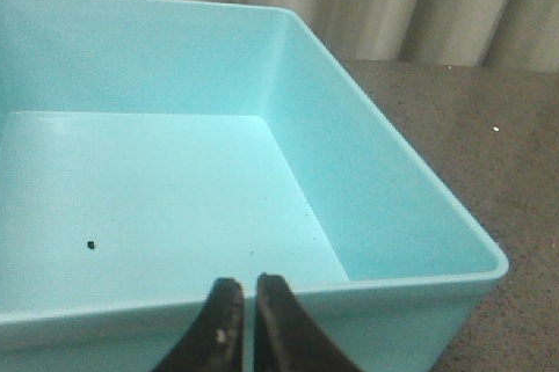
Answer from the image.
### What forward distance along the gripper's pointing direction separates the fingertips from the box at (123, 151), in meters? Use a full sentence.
Moving straight along its axis, the tool tip reaches the level of the box at (123, 151) after 0.324 meters.

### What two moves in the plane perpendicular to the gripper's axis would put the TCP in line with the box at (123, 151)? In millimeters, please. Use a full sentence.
In the end effector's frame, pointing the fingers straight at the box at (123, 151) calls for a shift of 92 millimeters left and 59 millimeters down.

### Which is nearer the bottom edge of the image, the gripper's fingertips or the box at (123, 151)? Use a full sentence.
The gripper's fingertips are nearer the bottom of the image than the box at (123, 151).

